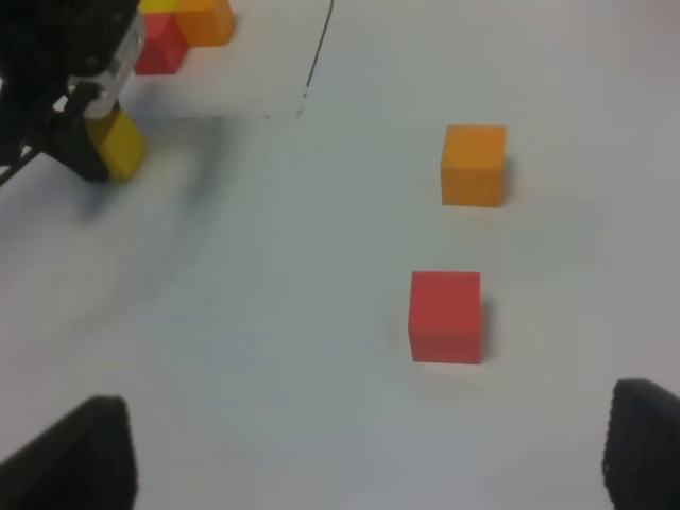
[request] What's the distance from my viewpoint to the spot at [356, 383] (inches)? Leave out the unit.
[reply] 15.3
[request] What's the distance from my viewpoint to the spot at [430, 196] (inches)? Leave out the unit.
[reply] 18.6
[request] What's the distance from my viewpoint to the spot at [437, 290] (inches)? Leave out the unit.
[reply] 14.8
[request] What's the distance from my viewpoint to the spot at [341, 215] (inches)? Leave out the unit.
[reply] 18.6
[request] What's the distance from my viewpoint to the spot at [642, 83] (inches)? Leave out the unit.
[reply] 20.1
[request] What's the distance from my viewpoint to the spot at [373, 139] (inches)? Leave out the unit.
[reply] 20.3
